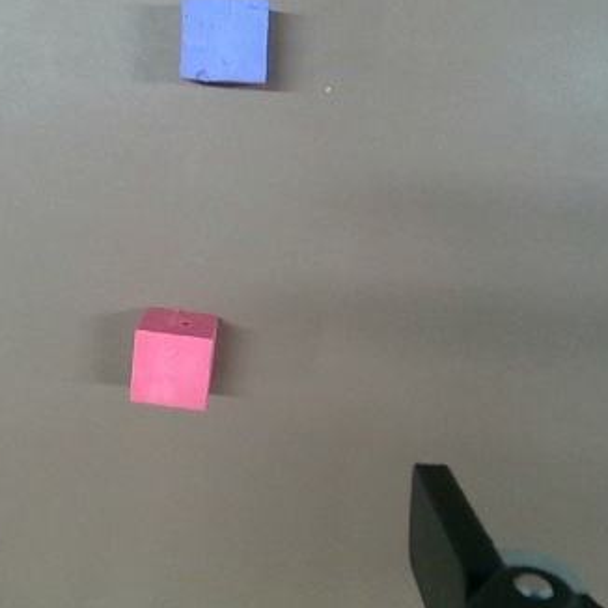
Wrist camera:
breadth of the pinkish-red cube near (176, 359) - 2.5in
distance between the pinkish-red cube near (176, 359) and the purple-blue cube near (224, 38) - 9.5in
